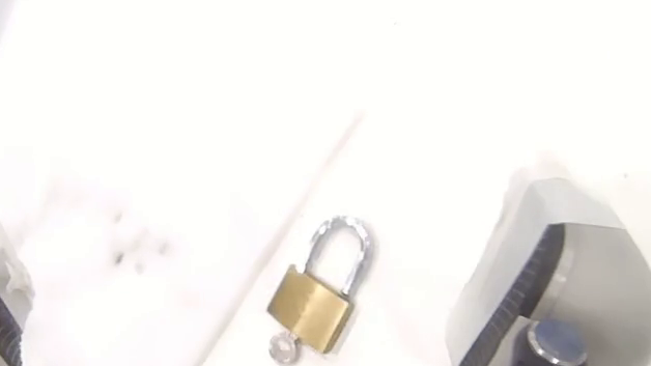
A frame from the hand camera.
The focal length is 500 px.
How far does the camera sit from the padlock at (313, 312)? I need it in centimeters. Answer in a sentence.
The range from the camera to the padlock at (313, 312) is 29.0 cm.
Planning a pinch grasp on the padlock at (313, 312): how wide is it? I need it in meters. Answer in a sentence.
The padlock at (313, 312) is approximately 0.045 m in width.
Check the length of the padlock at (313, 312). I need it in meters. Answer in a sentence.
The estimated length of the padlock at (313, 312) is 0.098 m.
